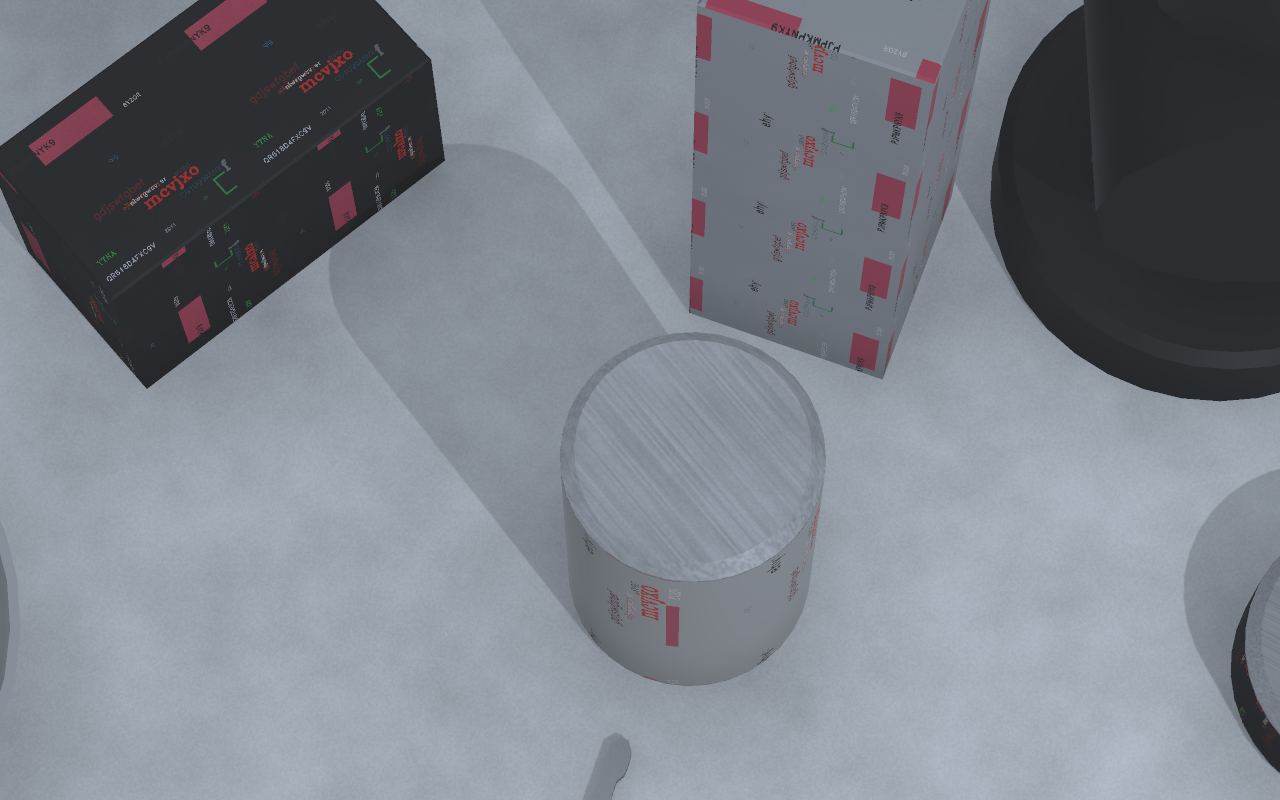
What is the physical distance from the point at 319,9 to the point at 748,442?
20.4 centimetres

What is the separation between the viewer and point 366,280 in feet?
3.471

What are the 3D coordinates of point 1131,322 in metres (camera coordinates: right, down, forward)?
(0.150, -0.024, 1.014)

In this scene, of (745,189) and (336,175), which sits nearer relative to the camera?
(745,189)

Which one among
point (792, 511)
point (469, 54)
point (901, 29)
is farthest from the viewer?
point (469, 54)

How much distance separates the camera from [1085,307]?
1.018 meters

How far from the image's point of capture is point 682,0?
1094mm

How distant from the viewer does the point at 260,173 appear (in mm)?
991

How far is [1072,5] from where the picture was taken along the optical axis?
3.585 ft

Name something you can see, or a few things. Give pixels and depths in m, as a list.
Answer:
- can [691,506]: 0.914 m

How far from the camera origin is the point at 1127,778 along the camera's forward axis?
3.275ft

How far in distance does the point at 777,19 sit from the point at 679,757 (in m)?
0.252

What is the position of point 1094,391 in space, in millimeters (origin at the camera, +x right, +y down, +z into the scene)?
(143, -3, 1043)

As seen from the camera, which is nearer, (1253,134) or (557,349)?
(1253,134)

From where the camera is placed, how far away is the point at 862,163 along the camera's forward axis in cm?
90.9

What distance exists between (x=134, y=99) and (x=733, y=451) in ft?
0.729

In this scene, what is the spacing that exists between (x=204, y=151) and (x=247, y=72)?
0.029 meters

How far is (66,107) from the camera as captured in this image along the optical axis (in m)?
0.999
